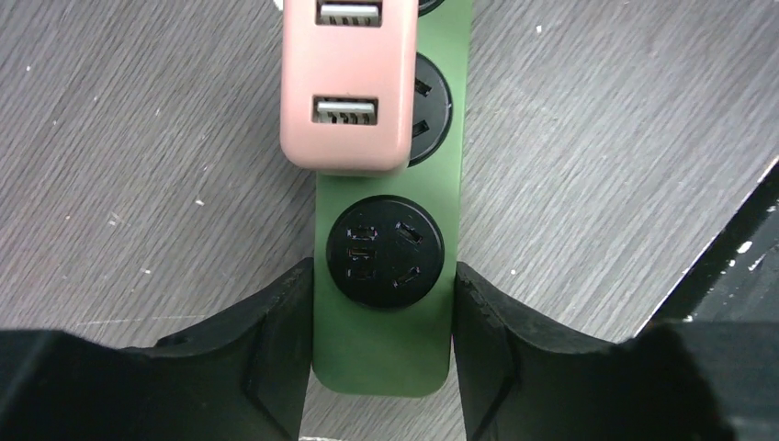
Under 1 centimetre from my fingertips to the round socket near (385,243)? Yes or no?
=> No
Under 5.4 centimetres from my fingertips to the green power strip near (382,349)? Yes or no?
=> Yes
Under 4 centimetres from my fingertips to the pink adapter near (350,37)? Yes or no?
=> No
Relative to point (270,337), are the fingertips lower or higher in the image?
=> Higher
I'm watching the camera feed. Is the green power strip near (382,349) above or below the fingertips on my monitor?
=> Below
